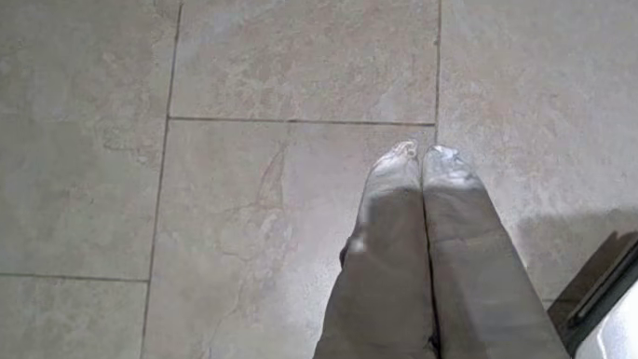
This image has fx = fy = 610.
At what distance from the camera does the point at (101, 175) appear? -> About 79.9 cm
The point at (481, 30) to the point at (365, 119), how far? -> About 18.8 cm
What's the distance from my viewpoint to the point at (475, 32)? -> About 76.9 cm
Distance of the point at (171, 55) from the lens? -> About 82.6 cm
What's the z-distance of the point at (365, 119) from the camera? -> About 76.4 cm
